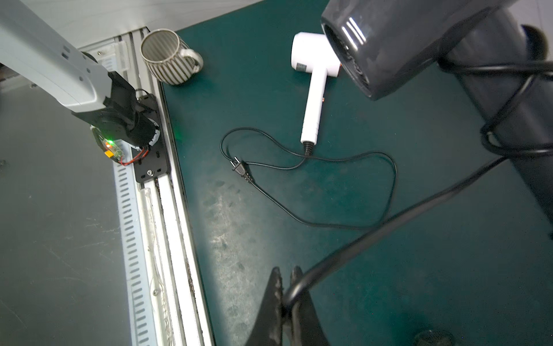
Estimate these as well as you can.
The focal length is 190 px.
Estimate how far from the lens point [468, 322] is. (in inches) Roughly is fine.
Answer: About 13 inches.
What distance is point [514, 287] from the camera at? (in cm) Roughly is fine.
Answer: I'd say 35 centimeters.
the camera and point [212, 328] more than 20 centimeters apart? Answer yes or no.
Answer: yes
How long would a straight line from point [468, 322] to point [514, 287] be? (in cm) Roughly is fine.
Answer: Roughly 11 centimeters.
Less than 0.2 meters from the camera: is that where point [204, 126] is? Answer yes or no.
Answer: no
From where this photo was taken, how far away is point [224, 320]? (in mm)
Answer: Somewhere near 351 millimeters.
